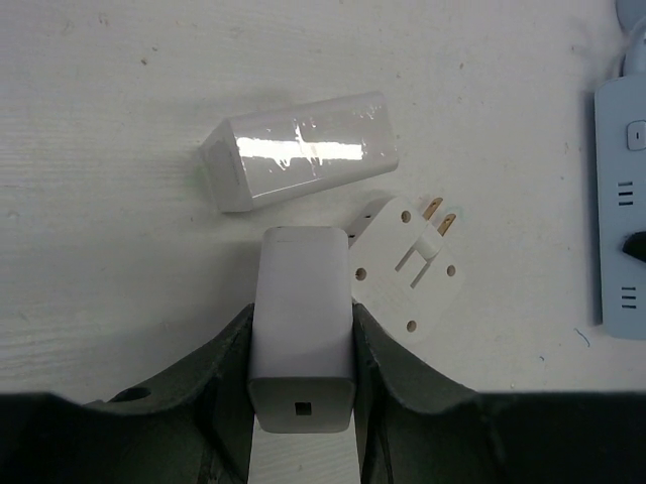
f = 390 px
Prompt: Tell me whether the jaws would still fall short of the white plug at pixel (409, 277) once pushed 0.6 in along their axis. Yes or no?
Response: Yes

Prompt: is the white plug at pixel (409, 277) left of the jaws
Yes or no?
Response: No

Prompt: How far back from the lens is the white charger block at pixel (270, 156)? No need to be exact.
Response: Close to 5 in.

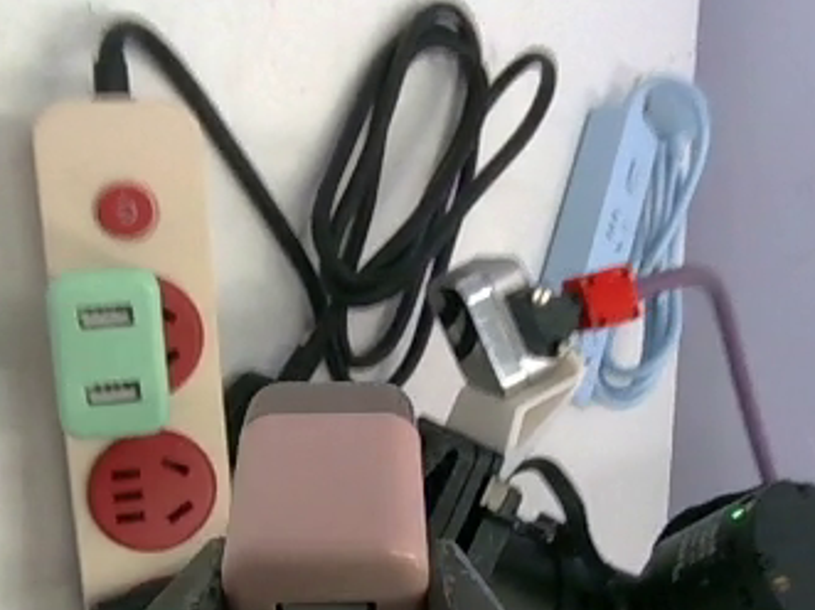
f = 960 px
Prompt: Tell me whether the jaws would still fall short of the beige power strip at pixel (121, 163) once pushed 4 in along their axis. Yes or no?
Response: Yes

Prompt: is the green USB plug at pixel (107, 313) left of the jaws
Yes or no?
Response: Yes

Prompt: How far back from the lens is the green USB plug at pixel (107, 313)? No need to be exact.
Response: Close to 9 in.

